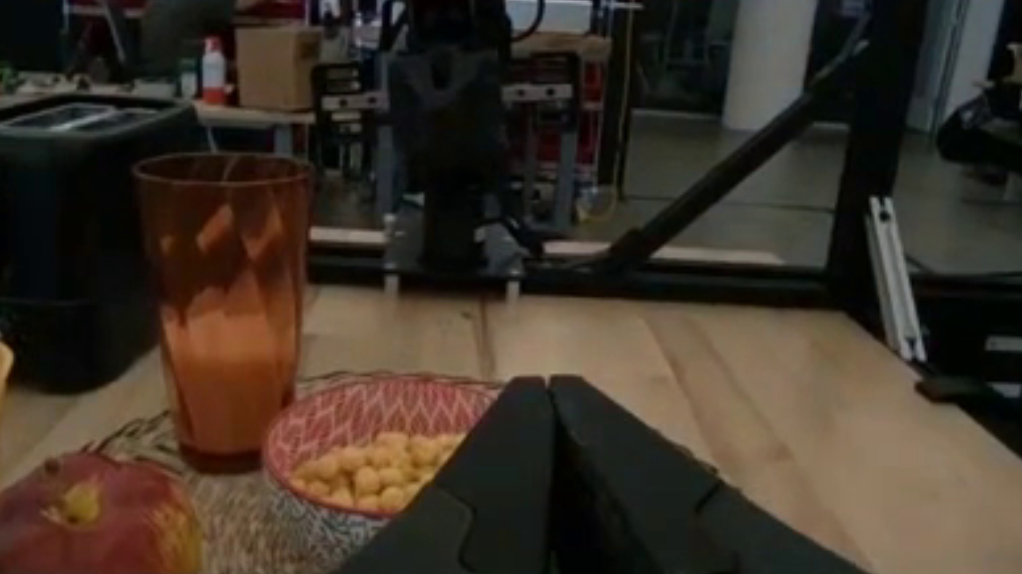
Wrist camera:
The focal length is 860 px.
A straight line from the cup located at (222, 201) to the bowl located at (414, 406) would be 14 cm long.
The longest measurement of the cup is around 17 cm.
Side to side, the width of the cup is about 7 cm.
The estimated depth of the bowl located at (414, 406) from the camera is 43 cm.
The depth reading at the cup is 40 cm.
